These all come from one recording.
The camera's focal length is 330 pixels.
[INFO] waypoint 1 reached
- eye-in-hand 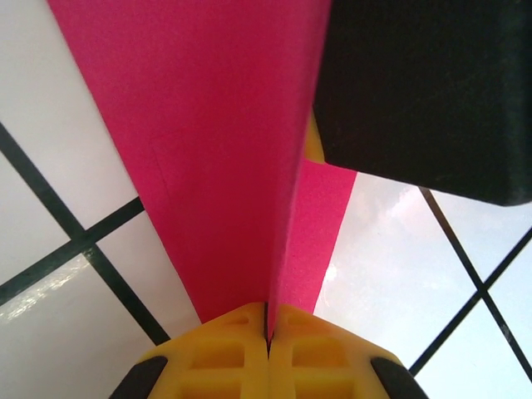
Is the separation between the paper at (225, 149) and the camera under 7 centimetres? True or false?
False.

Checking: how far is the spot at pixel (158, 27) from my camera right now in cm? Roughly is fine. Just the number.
8

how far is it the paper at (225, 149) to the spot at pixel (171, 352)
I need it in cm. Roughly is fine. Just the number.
5

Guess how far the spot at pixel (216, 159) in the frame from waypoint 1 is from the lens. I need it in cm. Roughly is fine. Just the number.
9

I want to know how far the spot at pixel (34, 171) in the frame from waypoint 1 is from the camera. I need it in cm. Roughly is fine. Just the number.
8

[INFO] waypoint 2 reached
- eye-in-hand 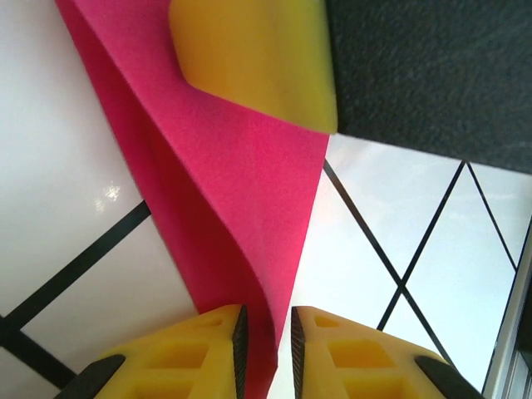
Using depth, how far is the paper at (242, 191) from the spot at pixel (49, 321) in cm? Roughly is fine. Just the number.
6

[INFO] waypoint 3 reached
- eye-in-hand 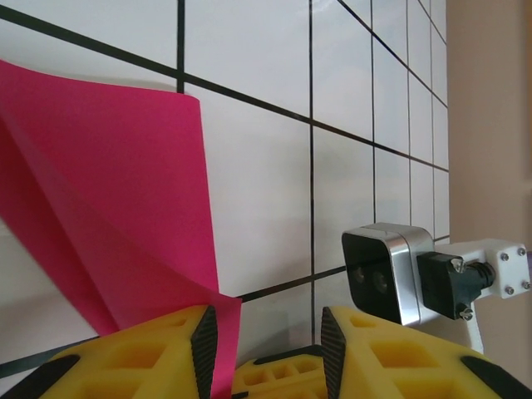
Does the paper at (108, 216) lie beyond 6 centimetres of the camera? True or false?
True.

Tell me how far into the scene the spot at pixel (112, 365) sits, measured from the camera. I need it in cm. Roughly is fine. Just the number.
6

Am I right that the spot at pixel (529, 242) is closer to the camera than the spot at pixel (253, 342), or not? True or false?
False.

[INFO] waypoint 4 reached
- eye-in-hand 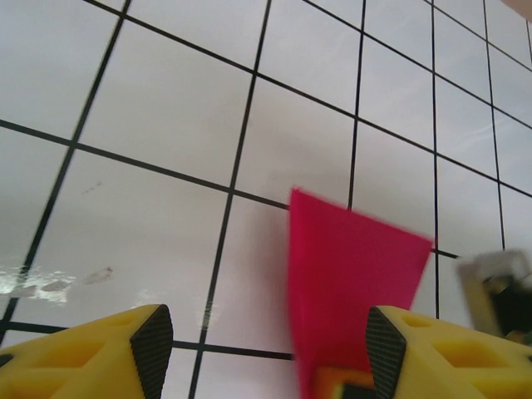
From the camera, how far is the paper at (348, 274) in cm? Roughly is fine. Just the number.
20

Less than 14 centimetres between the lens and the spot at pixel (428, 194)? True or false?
False.

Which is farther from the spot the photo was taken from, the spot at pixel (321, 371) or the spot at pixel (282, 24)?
spot at pixel (282, 24)

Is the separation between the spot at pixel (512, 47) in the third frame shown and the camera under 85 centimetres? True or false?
True.

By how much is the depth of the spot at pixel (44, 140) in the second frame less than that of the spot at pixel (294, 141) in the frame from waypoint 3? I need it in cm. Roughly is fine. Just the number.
12

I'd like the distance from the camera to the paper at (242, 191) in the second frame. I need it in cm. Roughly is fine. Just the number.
9

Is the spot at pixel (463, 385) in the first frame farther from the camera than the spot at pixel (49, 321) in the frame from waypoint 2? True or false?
True.

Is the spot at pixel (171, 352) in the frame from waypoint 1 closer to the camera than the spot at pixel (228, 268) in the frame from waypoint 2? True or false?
True.

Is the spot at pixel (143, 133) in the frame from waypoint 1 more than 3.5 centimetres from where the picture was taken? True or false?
True.

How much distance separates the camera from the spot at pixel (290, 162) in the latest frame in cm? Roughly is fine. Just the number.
25

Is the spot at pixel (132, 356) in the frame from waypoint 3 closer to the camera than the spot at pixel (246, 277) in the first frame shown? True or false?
True.

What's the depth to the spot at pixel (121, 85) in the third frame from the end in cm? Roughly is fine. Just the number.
8

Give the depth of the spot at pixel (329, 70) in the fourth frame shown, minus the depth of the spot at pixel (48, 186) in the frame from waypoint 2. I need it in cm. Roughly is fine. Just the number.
22

